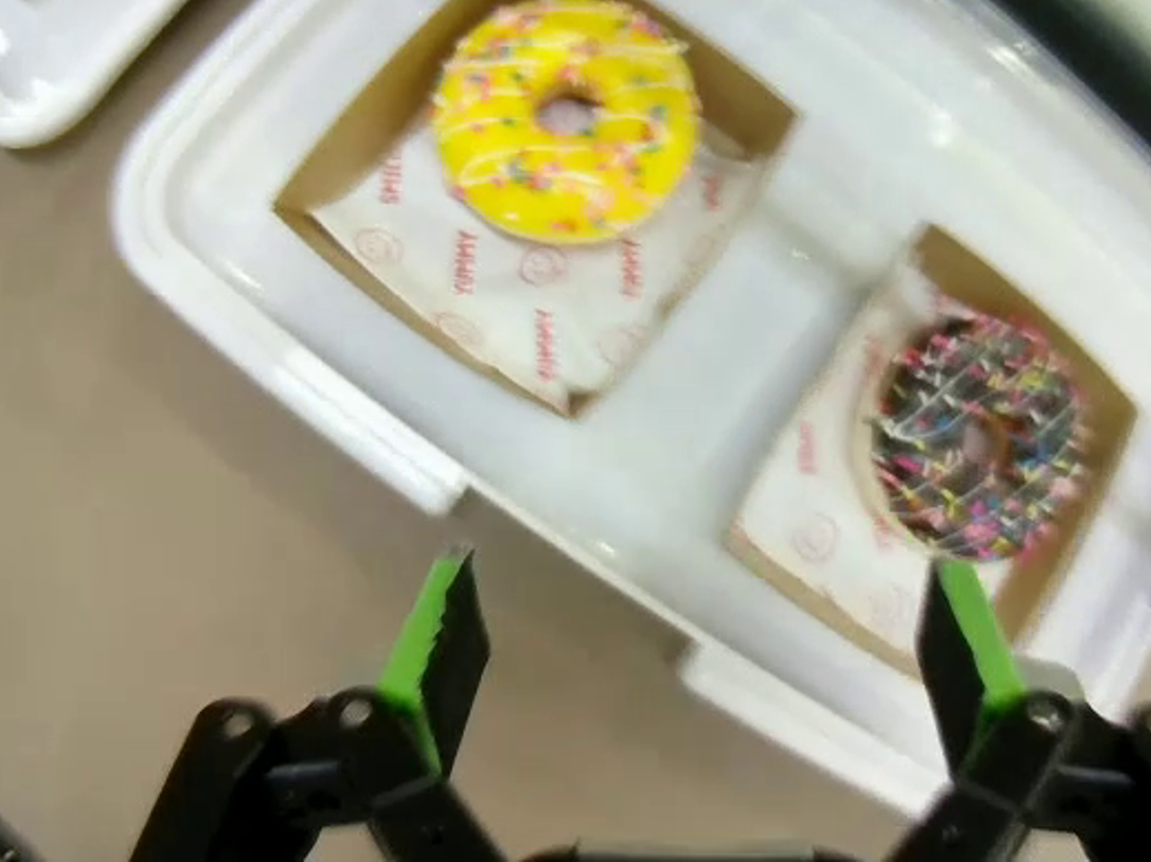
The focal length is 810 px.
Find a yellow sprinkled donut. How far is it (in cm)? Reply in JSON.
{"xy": [548, 187], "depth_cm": 25.8}
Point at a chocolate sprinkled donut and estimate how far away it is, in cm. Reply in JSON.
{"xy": [976, 457], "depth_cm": 27.6}
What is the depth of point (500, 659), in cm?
27.4
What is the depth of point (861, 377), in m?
0.296
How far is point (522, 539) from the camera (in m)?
0.281
